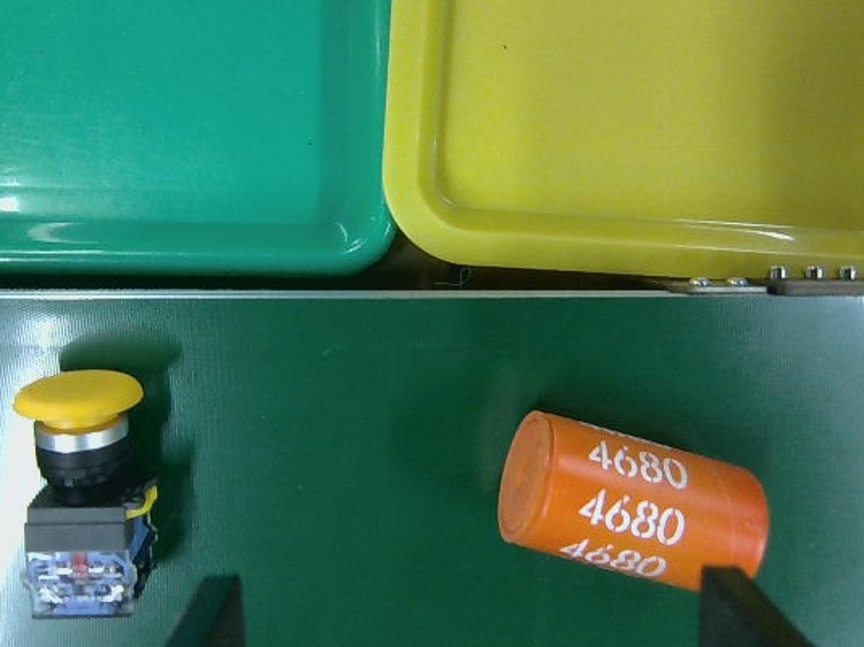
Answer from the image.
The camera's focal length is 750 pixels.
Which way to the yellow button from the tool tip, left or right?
left
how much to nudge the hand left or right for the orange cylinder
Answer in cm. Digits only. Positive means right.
+5.0
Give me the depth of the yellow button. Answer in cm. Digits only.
23.9
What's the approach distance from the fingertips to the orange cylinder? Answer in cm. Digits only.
8.0
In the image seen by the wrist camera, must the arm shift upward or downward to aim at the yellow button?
up
